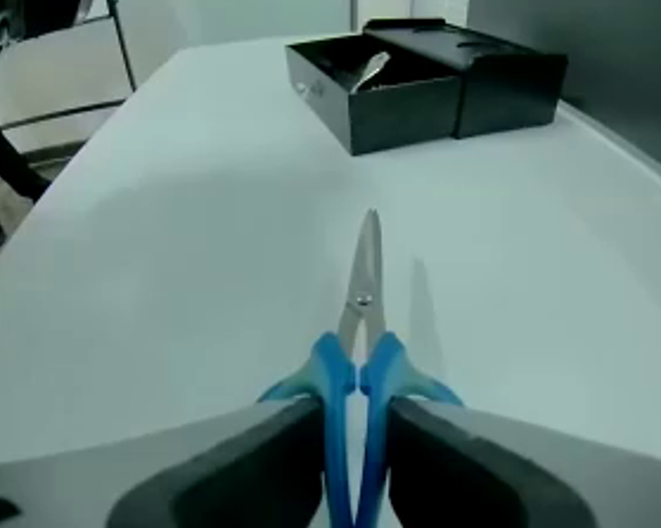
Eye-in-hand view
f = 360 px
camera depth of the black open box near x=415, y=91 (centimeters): 27.8
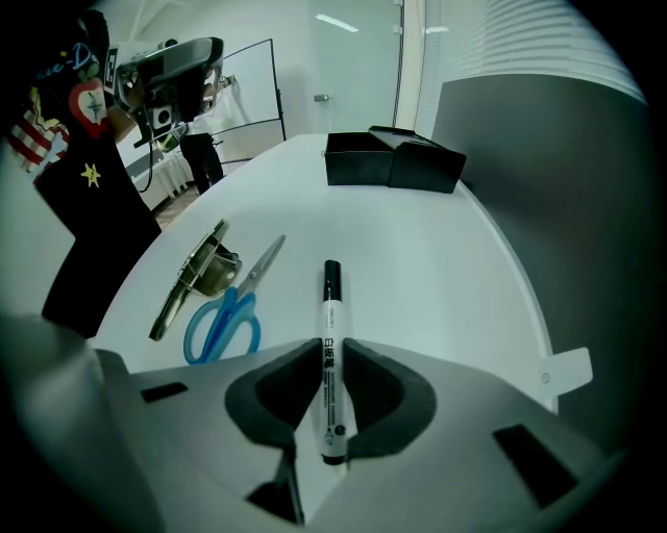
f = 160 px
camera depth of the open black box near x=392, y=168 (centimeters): 23.1
